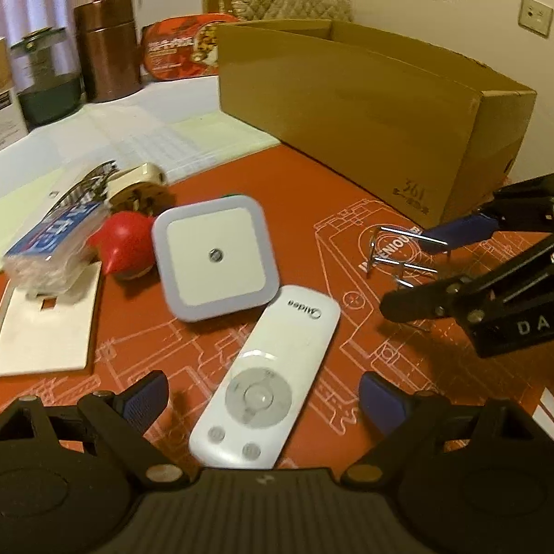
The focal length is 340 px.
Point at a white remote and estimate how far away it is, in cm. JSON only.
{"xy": [244, 426], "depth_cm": 15.2}
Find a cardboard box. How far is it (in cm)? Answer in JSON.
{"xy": [415, 121], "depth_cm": 22.2}
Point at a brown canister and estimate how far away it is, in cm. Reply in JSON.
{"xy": [106, 27], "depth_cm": 39.4}
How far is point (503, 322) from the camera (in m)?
0.102
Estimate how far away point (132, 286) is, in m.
0.227
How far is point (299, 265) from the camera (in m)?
0.243
